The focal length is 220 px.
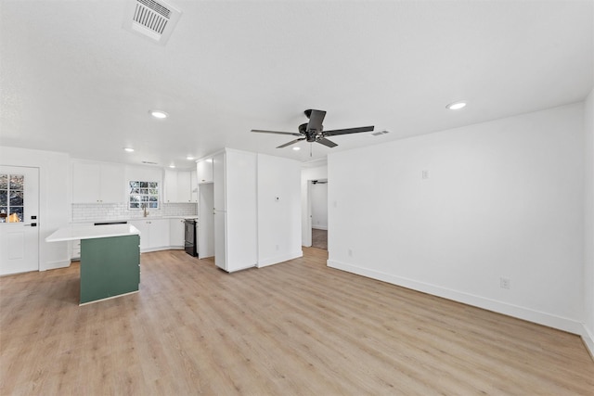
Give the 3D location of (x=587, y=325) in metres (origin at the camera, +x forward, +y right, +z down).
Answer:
(2.33, 3.02, 1.33)

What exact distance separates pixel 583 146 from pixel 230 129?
4172mm

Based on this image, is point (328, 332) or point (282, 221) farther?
point (282, 221)

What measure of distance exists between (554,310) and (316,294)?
9.20 ft

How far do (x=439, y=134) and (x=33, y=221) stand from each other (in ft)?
25.2

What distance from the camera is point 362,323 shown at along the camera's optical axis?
8.73 feet

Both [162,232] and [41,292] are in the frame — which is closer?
[41,292]

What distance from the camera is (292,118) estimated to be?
2.75 m

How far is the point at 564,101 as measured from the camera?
2410 millimetres

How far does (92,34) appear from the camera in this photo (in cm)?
138

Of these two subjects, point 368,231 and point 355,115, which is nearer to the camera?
point 355,115

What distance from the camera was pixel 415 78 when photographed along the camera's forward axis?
193 centimetres

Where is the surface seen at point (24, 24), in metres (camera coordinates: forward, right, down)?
(1.31, -1.59, -1.02)

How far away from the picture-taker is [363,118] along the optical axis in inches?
111

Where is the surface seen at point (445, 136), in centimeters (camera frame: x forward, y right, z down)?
(336, 224, -92)

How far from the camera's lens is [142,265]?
5.01 metres

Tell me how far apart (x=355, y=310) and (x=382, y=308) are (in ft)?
1.26

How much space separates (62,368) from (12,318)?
5.40 ft

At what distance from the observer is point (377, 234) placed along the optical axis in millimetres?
4188

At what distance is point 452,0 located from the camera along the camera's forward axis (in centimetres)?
119

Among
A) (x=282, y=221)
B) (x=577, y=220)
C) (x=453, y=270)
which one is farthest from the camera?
(x=282, y=221)

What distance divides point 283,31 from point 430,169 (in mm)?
3130

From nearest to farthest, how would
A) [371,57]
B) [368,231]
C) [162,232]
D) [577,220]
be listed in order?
[371,57] → [577,220] → [368,231] → [162,232]
